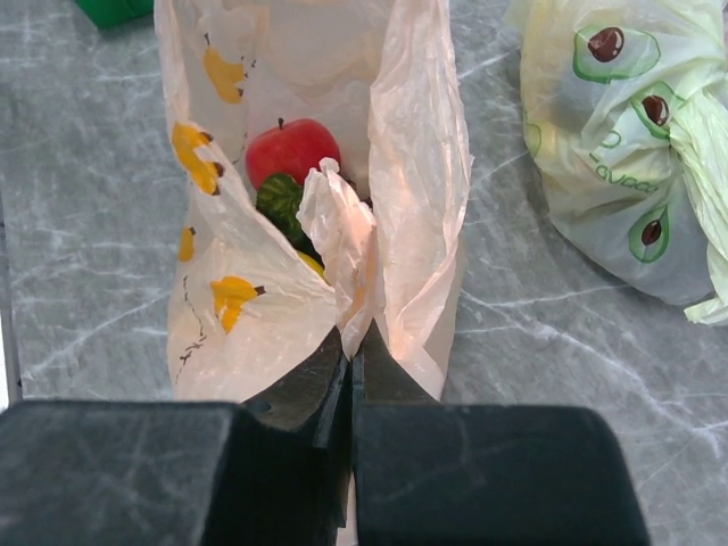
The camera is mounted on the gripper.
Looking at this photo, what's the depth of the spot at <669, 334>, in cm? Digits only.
36.0
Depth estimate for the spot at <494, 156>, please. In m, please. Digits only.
0.423
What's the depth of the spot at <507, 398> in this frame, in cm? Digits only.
35.3
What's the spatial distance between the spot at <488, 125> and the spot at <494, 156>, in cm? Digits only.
3.5
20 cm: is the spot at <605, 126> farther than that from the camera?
yes
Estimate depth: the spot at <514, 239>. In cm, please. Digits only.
39.5
